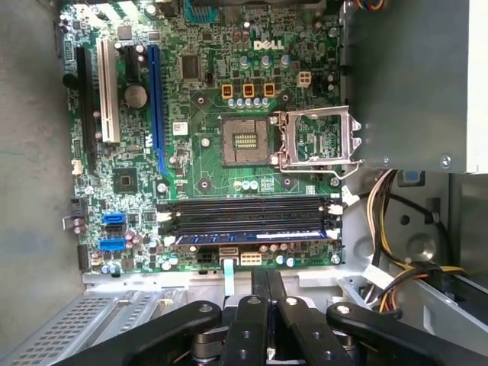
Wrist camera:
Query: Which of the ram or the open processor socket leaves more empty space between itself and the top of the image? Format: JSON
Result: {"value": "the ram"}
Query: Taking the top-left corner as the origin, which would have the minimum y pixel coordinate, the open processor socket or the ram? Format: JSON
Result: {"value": "the open processor socket"}
